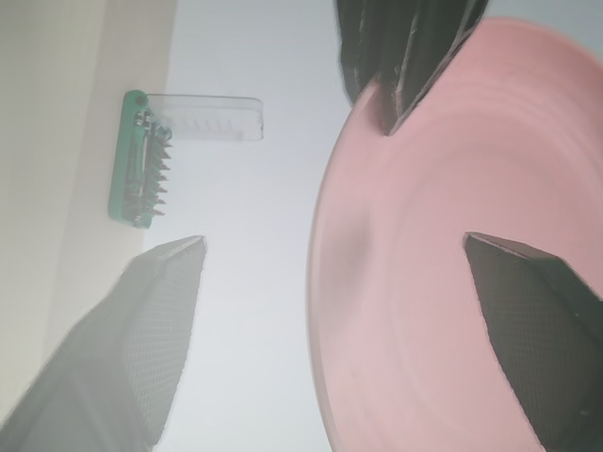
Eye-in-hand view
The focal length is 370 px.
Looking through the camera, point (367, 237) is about five inches away.
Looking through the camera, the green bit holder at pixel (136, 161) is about seventeen inches away.
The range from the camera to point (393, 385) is five inches.
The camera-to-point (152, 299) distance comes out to three inches.
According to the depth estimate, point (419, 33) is four inches from the camera.
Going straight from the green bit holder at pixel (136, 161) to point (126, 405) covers sixteen inches.
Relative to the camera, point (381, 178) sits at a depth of five inches.
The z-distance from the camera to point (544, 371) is three inches.
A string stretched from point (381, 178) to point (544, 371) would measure three inches.
